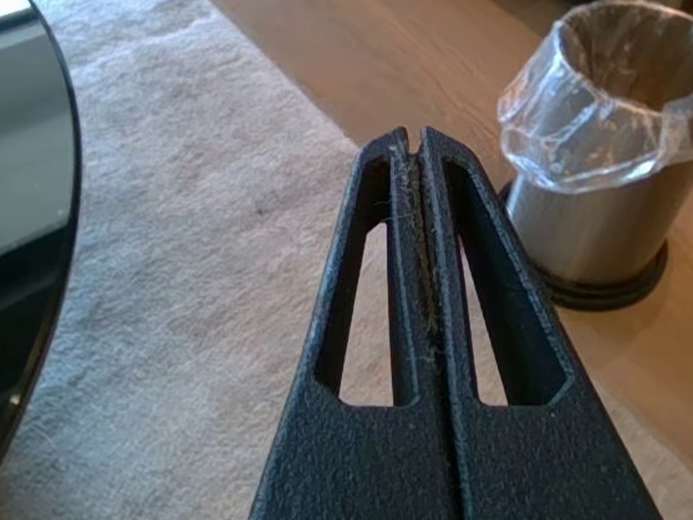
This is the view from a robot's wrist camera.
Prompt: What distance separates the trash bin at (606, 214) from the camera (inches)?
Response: about 35.2 in

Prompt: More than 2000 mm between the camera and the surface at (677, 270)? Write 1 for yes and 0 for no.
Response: 0

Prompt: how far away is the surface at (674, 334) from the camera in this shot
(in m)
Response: about 0.987 m

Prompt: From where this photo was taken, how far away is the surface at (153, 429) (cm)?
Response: about 87.8 cm

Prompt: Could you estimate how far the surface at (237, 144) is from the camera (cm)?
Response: about 115.0 cm

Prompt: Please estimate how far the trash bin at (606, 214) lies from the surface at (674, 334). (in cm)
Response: about 20.0 cm

